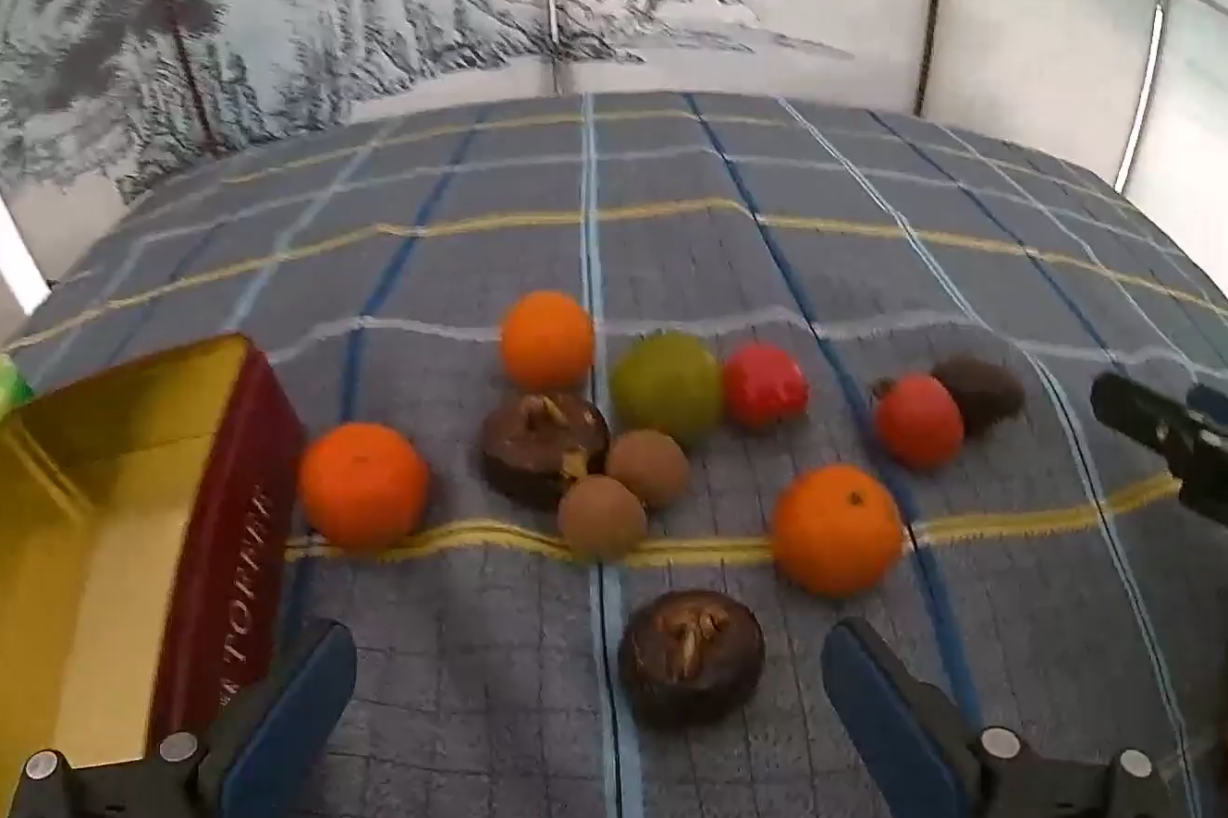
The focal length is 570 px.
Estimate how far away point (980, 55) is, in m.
0.49
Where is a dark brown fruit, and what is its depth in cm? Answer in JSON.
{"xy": [693, 648], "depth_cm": 12.8}
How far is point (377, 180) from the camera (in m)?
0.38
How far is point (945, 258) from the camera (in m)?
0.28
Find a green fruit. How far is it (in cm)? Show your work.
Location: (668, 377)
Edges: (615, 367), (723, 401)
Apparent size = sqrt((723 - 615)^2 + (401 - 367)^2) = 113 px
Physical size ≈ 3.7 cm
Depth = focal length * physical size / apparent size = 570 * 3.7 / 113 = 18.7 cm
